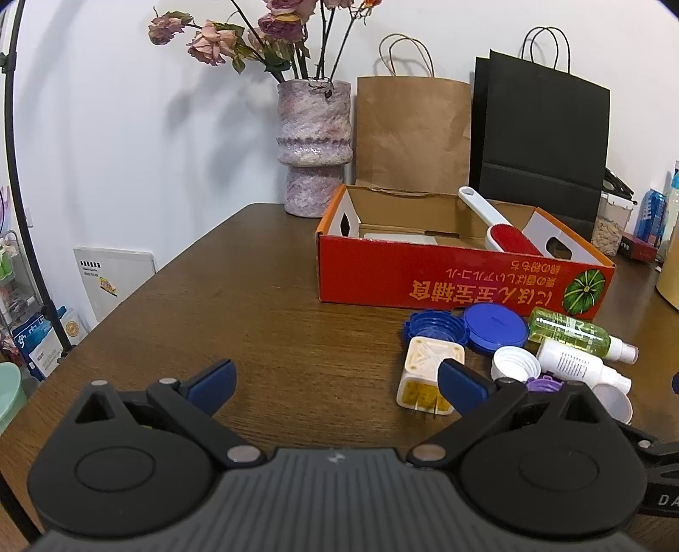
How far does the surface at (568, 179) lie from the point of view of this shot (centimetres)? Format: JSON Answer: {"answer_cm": 42.6}
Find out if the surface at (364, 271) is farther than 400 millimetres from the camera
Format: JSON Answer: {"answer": false}
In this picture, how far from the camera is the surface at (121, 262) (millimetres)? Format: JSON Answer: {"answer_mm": 819}
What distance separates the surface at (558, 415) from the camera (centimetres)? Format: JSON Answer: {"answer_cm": 6.7}
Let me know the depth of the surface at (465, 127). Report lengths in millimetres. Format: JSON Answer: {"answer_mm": 471}
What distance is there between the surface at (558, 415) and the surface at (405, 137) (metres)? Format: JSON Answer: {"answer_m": 0.524}
